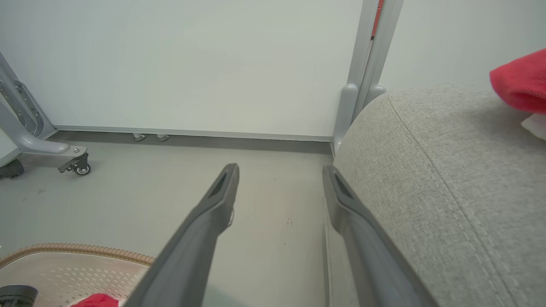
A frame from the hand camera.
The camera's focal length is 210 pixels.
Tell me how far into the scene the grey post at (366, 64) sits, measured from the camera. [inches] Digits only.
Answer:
19.2
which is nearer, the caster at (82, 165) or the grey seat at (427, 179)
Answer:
grey seat
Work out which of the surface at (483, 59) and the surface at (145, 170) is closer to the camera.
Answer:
surface at (483, 59)
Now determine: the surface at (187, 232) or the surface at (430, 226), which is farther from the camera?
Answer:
surface at (430, 226)
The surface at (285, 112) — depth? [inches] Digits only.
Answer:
22.8
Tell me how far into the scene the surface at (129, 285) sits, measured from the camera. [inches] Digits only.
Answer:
12.1
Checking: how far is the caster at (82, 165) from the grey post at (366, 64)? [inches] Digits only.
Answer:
32.3
